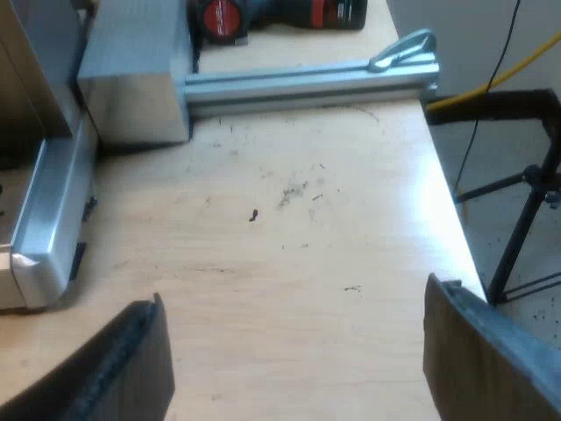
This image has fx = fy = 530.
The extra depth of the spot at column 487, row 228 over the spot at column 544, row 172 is 0.572 m.
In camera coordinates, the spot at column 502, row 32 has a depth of 1.366 m.
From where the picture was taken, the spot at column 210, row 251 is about 0.417 m away.
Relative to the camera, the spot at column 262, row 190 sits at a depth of 0.454 m.
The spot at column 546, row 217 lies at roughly 1.467 m from the camera.
